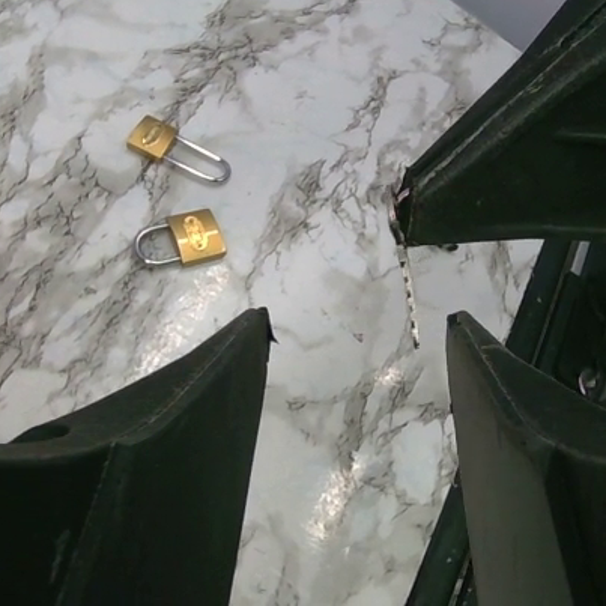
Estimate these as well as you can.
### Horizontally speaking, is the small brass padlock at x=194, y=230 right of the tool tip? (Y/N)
N

